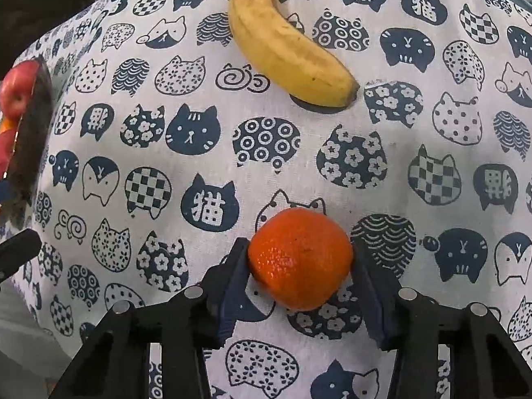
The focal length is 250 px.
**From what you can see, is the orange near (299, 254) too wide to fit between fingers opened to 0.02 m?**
yes

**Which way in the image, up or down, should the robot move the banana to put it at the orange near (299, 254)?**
down

